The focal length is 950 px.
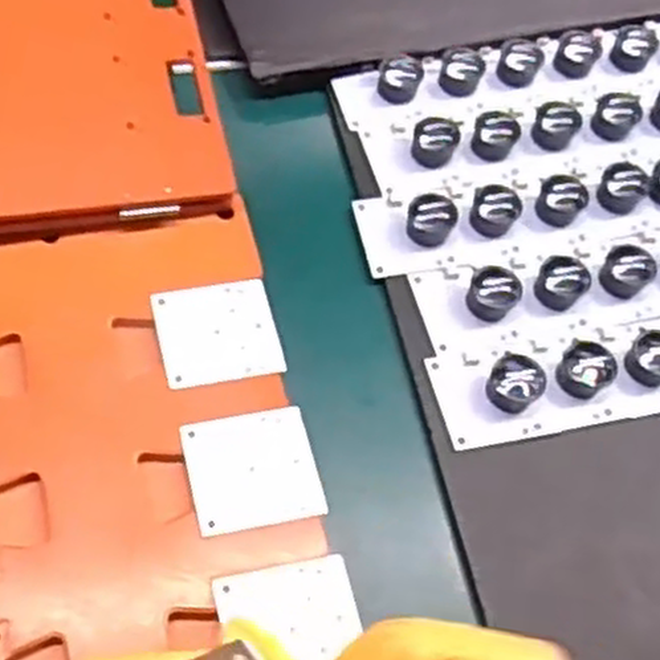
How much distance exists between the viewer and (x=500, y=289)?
1.423 ft

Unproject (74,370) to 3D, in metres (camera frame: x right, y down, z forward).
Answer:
(-0.100, 0.016, 0.367)

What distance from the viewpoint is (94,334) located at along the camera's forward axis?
1.233 feet

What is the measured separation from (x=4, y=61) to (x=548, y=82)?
0.28 m

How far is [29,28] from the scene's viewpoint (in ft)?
1.36

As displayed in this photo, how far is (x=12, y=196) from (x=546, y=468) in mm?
250

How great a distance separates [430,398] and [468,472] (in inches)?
1.40

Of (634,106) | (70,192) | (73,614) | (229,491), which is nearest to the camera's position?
(73,614)

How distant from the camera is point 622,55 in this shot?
53.2cm

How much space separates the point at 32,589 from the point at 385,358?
0.602 ft

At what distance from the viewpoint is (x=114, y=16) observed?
0.42m

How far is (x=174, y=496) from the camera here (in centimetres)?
34.8

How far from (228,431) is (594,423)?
16.3 centimetres

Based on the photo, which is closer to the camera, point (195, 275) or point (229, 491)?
point (229, 491)

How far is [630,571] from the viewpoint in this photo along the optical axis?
40.4 cm

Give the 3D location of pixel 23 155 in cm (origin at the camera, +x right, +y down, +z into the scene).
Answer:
(-12.8, -7.3, 38.7)

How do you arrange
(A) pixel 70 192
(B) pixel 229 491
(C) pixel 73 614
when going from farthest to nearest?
(A) pixel 70 192 → (B) pixel 229 491 → (C) pixel 73 614

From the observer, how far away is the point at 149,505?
1.130 feet

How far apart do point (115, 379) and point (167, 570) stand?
0.08m

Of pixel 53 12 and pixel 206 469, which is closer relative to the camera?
pixel 206 469

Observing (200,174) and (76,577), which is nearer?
(76,577)

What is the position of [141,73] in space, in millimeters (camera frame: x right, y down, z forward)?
(-84, -114, 416)

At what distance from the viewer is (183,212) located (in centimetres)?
40.5
